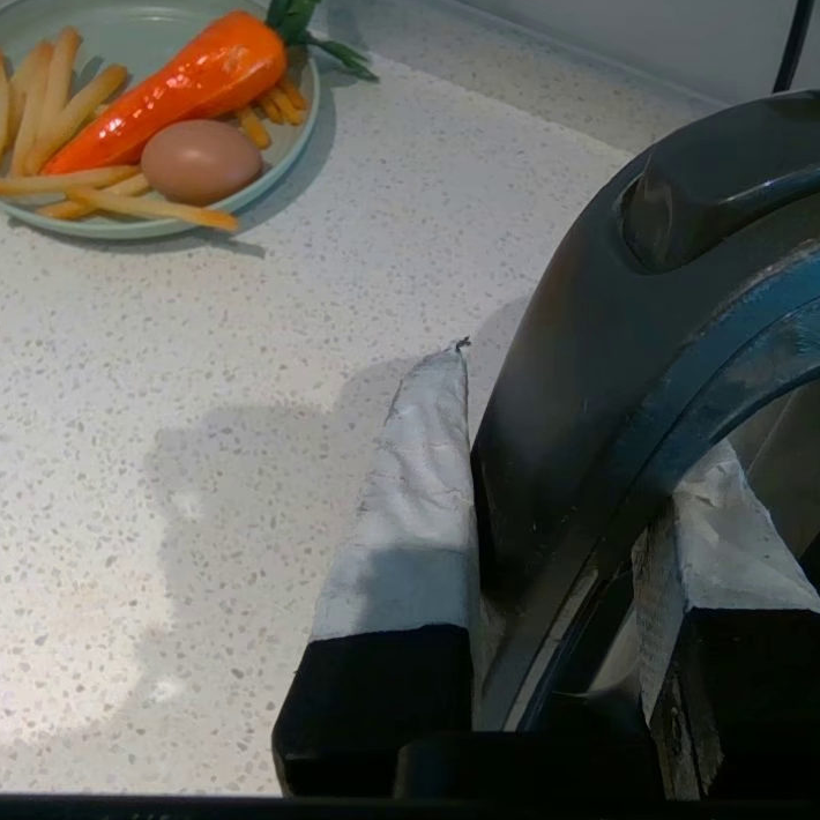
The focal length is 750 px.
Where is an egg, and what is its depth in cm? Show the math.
Position in the image: (203, 159)
Edge pixels: (151, 184), (245, 137)
Apparent size = √((245 - 151)² + (184 - 137)²) = 105 px
Real size ≈ 5.4 cm
Distance = focal length × real size / apparent size = 750 × 5.4 / 105 = 38.6 cm
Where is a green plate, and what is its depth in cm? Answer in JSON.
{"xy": [136, 24], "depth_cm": 44.5}
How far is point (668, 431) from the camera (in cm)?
9.2
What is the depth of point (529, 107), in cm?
45.7
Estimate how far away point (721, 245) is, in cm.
9.0
